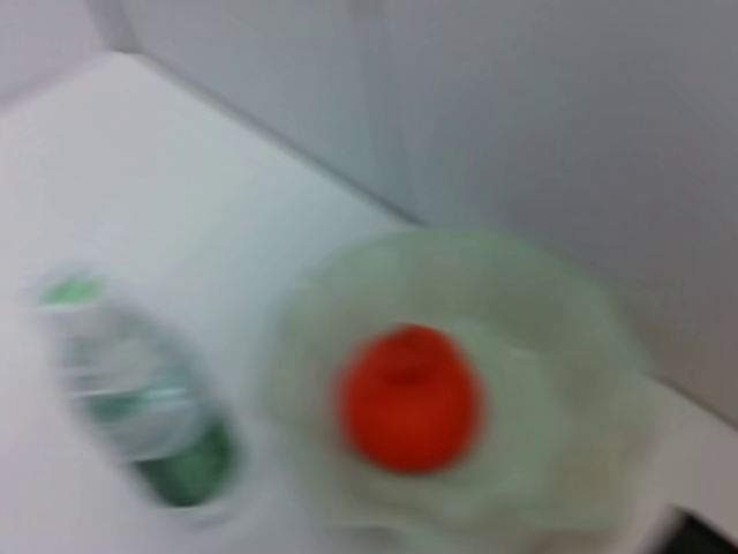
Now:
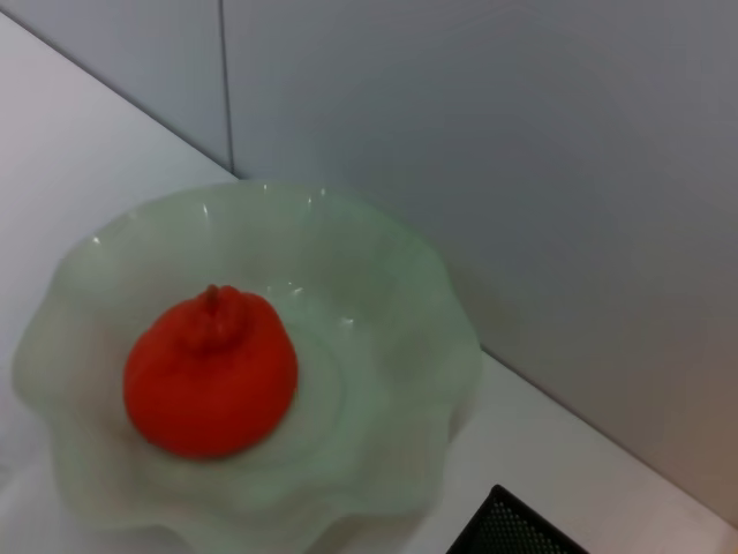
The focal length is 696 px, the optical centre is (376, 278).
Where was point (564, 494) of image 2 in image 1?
out of view
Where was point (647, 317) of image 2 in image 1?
out of view
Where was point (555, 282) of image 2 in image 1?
out of view
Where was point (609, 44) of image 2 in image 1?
out of view
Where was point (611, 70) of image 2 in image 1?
out of view
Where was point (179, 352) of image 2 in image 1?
[388, 382]
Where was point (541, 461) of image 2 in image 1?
out of view
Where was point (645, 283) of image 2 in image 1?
out of view
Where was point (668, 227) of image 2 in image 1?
out of view
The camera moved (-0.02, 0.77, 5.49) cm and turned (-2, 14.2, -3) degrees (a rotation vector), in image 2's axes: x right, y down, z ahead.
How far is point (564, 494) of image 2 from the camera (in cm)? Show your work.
Match in image 1: out of view, so can't triangulate
Depth ≈ 35.9 cm
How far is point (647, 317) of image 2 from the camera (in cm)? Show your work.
Match in image 1: out of view, so can't triangulate
Depth ≈ 32.2 cm
